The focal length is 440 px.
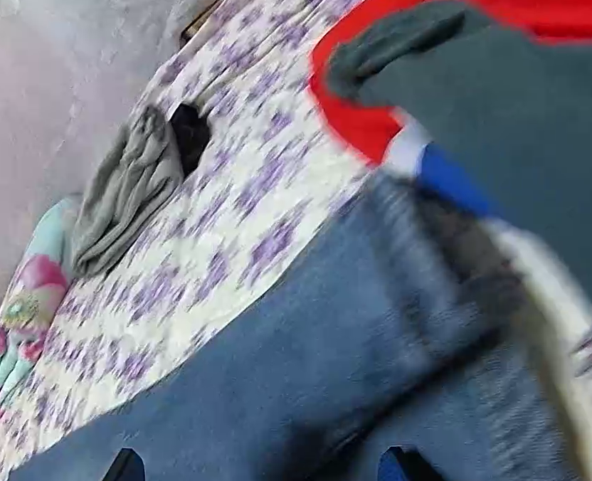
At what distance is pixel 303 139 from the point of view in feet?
1.152

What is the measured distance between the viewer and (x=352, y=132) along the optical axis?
0.869 feet

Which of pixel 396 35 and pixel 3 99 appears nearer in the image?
pixel 396 35

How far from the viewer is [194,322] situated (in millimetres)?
302

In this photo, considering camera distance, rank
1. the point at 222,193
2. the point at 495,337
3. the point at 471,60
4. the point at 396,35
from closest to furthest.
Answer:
the point at 495,337
the point at 471,60
the point at 396,35
the point at 222,193

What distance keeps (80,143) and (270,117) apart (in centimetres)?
71.0

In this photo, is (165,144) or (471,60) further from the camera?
(165,144)

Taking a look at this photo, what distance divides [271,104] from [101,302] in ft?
1.168

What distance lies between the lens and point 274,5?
27.60 inches

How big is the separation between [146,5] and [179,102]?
25.0 cm

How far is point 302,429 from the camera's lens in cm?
13.7

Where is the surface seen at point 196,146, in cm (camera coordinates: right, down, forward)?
(-14.4, -14.4, 63.9)

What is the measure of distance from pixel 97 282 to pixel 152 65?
0.482m

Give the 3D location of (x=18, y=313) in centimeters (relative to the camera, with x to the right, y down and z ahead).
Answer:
(-52.2, 11.3, 71.2)

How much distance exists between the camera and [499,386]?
0.110m

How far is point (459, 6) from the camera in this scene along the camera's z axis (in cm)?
23.6

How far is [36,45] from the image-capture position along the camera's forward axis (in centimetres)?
80.7

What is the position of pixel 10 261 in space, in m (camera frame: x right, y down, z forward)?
(-0.815, 0.018, 1.087)

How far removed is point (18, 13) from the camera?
757 millimetres

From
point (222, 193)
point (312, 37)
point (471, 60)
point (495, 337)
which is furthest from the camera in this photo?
point (312, 37)

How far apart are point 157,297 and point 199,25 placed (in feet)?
2.187

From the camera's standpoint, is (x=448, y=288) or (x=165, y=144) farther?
(x=165, y=144)

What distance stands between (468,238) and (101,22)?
0.919 metres
